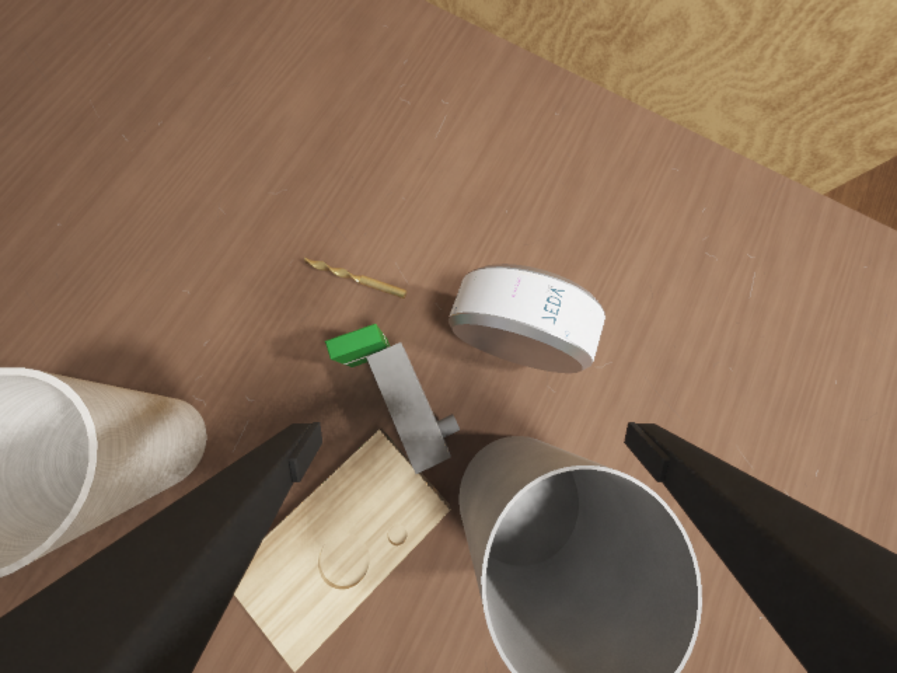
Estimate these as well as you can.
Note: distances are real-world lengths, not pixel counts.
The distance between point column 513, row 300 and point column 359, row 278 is 126 millimetres.
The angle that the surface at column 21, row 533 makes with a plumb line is 8 degrees.
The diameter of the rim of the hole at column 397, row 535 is 12 millimetres.
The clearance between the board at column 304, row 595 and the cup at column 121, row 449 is 61 millimetres.
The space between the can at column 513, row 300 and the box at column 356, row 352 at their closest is 40 millimetres.
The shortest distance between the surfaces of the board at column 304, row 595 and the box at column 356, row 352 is 46 millimetres.
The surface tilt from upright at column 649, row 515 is 0 degrees.
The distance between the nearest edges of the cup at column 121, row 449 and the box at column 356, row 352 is 93 millimetres.
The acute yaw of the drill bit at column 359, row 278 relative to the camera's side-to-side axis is 19 degrees.
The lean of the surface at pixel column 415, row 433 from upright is 90 degrees.
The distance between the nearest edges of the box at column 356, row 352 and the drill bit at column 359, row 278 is 31 millimetres.
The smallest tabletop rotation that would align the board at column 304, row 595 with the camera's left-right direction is 43 degrees.
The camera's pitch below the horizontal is 79 degrees.
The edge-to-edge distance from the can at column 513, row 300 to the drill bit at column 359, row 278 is 44 millimetres.
